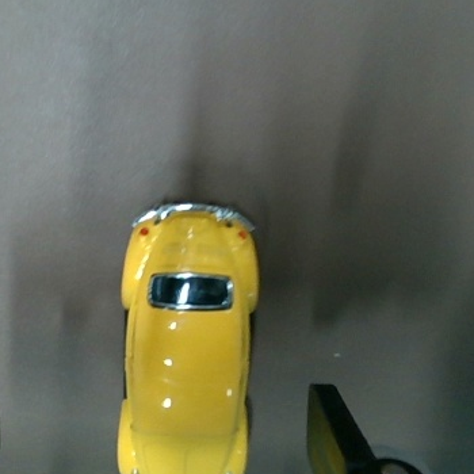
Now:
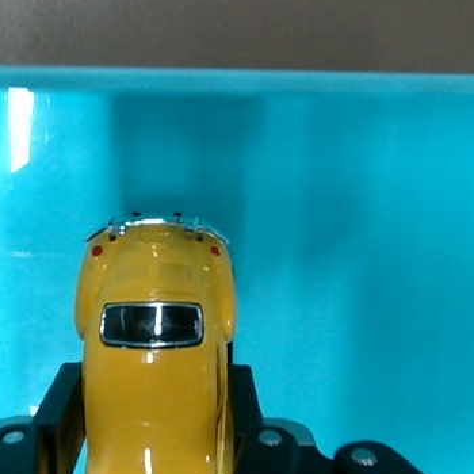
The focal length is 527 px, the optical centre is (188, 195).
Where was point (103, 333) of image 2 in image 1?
moved
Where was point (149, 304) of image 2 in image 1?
moved
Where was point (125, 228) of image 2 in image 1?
moved
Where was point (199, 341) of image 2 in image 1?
moved
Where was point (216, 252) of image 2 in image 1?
moved
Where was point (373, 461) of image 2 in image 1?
on the gripper
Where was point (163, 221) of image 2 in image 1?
moved
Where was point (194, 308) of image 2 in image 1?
moved
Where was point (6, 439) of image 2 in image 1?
on the gripper
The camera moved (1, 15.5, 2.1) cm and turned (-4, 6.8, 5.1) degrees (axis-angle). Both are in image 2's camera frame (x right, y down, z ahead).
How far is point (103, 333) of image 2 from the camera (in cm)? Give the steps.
Match in image 1: it moved, so can't triangulate
Estimated depth ~ 13.1 cm
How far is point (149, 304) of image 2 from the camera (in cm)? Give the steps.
Match in image 1: it moved, so can't triangulate
Estimated depth ~ 13.1 cm
